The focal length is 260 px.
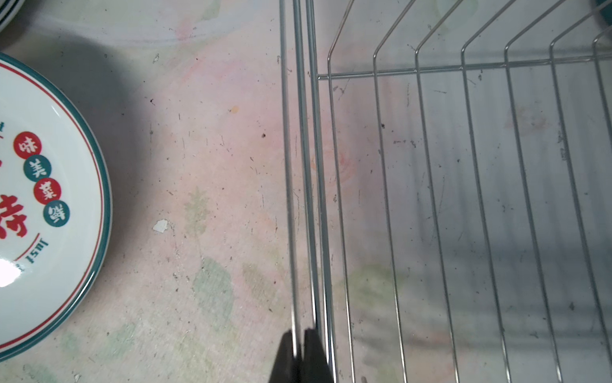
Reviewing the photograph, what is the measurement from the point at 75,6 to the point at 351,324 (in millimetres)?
352

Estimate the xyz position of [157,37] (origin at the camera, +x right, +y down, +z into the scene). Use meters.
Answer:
(-0.131, -0.127, 0.230)

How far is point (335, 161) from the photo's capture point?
210mm

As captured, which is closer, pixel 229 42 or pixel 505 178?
pixel 505 178

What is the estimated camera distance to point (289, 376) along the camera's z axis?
0.072m

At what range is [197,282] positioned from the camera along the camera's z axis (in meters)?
0.202

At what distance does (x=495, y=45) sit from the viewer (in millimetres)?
216

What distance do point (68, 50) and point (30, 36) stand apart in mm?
41

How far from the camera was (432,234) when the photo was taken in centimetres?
20.0

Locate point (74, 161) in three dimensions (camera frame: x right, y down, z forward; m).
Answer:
(-0.170, -0.020, 0.188)

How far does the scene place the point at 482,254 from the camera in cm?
19.6

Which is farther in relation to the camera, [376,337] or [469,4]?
[469,4]

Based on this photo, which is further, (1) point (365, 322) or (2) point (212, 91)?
(2) point (212, 91)

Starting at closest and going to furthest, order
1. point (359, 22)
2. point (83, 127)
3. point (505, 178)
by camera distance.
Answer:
point (83, 127) → point (505, 178) → point (359, 22)

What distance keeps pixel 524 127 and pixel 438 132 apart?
6.2 cm

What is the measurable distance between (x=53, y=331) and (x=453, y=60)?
13.57 inches

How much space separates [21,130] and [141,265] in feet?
0.421

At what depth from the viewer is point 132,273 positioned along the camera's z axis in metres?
0.205

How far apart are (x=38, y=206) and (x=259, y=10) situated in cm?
23.0

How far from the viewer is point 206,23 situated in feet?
0.754

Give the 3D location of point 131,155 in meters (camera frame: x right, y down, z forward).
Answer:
(-0.146, -0.028, 0.217)

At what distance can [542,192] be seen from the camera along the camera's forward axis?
20.0 centimetres

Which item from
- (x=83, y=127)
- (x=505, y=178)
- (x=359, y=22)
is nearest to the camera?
(x=83, y=127)
